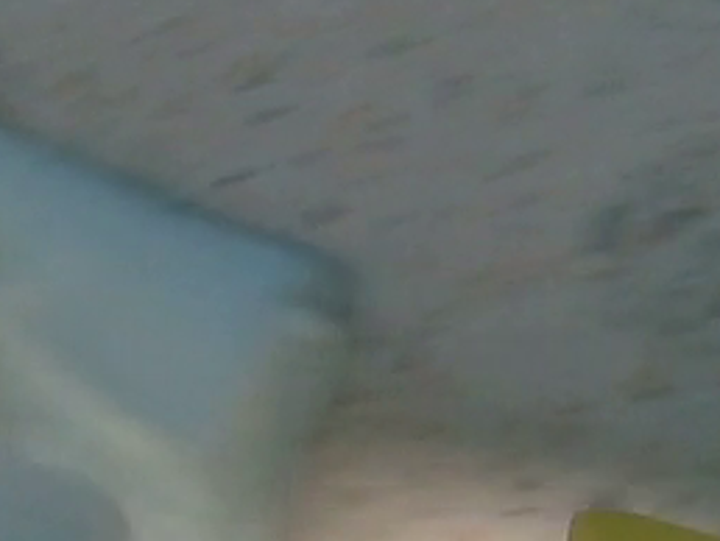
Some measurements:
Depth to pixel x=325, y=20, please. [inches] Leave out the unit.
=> 5.5
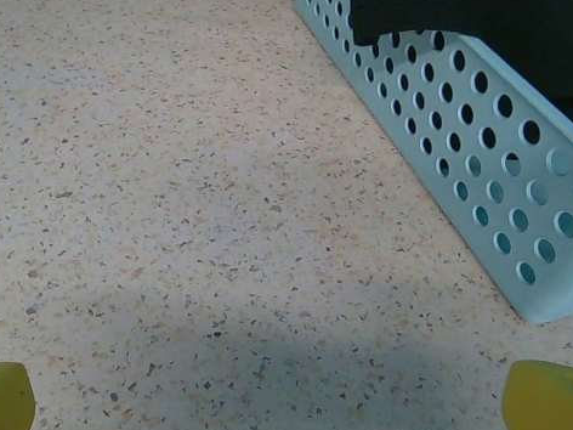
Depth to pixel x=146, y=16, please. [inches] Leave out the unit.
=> 12.8
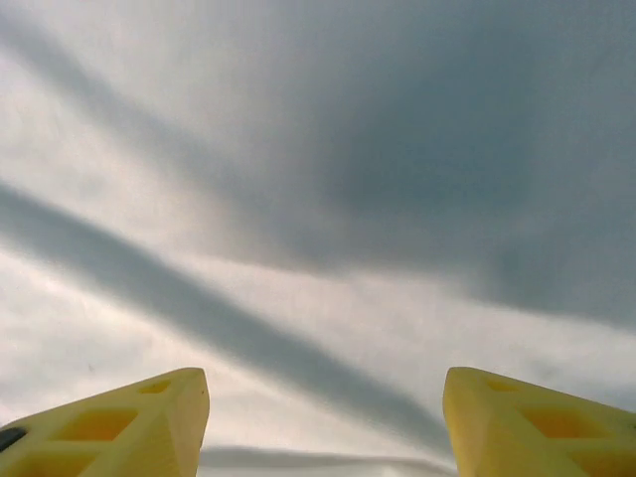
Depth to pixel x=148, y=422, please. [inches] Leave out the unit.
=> 2.6
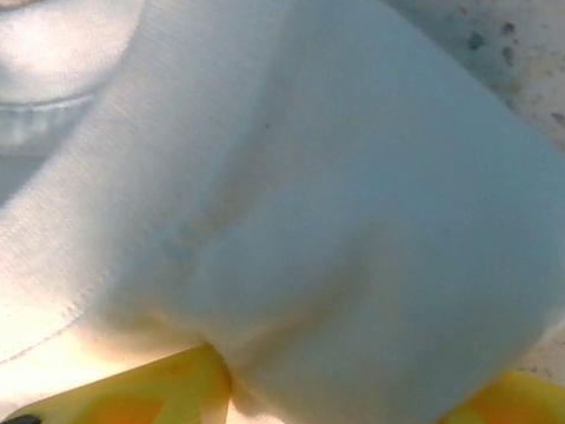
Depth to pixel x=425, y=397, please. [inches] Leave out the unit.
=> 2.9
